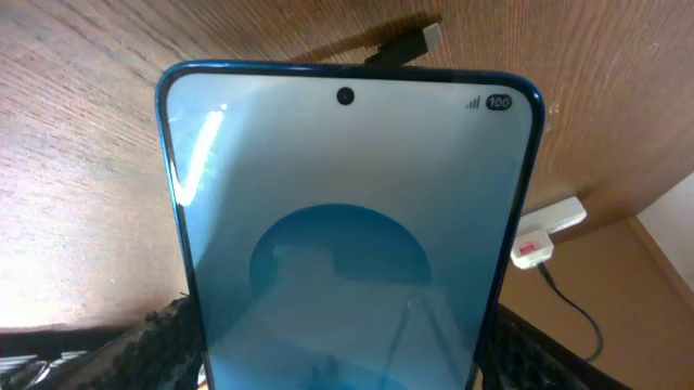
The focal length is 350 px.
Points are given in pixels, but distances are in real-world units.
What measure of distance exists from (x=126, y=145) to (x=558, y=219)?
1.537 feet

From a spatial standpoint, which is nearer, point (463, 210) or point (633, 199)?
point (463, 210)

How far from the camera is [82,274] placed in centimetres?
24.6

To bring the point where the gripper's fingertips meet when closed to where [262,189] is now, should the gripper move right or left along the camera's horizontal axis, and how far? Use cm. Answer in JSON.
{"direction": "left", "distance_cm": 1.7}

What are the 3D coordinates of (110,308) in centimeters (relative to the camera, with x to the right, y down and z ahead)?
(-21.7, 10.3, 31.9)

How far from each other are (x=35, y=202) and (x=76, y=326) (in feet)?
0.780

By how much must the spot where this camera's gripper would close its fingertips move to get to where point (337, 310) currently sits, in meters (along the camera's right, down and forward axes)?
(-0.002, -0.005, -0.007)

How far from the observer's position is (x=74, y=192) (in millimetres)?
168

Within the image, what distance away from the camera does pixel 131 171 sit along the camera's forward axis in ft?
0.546

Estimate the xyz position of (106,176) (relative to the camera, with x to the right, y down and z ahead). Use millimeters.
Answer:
(-114, -9, 165)

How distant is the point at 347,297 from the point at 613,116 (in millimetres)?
283

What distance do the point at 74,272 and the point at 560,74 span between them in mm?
333

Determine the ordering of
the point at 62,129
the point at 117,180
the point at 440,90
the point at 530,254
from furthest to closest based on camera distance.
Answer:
the point at 530,254 → the point at 117,180 → the point at 62,129 → the point at 440,90

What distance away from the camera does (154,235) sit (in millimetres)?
226

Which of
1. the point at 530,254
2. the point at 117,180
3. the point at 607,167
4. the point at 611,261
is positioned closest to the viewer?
the point at 117,180

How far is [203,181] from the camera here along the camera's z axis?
0.076 meters

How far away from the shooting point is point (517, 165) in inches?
2.81

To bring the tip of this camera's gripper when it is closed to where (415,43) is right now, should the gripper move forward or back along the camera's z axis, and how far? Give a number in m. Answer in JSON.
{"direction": "forward", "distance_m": 0.046}

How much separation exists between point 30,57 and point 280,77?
0.097m

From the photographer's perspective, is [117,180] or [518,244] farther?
[518,244]

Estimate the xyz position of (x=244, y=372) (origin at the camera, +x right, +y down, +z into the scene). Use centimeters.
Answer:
(-2.9, 5.0, 9.8)

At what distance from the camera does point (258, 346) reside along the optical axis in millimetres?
94

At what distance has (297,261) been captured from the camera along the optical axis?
83 mm

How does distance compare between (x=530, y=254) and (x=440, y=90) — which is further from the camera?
(x=530, y=254)

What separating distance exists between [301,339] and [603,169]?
16.11 inches

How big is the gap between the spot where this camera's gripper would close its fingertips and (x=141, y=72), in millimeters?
109

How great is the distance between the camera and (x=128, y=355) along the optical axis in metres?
0.063
